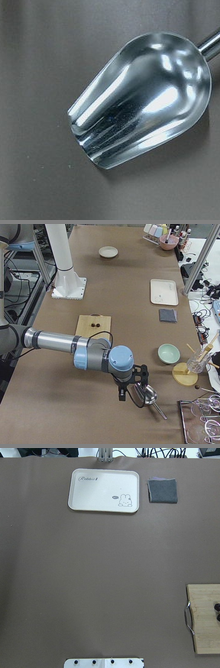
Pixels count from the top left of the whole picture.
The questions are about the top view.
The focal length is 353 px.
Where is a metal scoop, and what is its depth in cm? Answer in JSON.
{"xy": [146, 102], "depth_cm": 33.2}
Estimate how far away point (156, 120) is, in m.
0.331
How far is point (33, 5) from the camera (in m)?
0.369
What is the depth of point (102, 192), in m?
0.353
